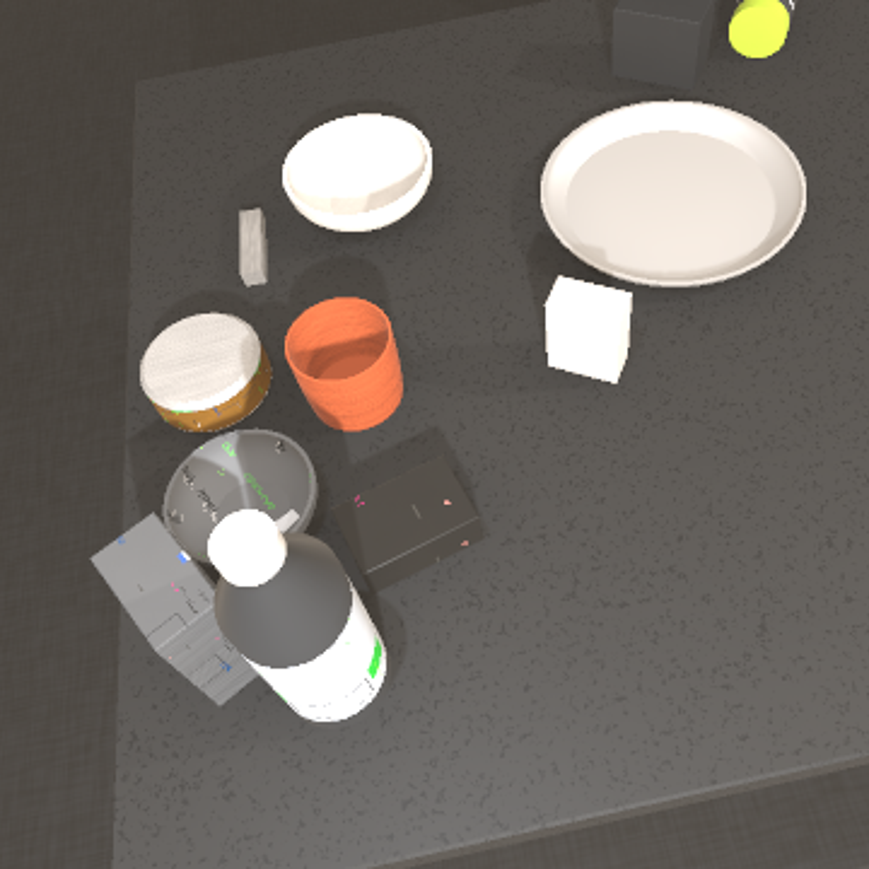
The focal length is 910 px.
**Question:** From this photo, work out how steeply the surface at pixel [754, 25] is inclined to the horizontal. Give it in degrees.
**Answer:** 90

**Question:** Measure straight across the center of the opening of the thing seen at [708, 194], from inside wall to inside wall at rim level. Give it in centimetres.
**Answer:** 19.6

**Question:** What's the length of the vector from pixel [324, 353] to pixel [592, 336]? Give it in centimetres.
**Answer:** 19.1

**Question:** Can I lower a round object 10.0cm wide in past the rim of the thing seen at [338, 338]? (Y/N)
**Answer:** N

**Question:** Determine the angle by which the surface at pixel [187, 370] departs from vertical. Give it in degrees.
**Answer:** 90

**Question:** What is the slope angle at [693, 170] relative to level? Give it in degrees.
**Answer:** 0

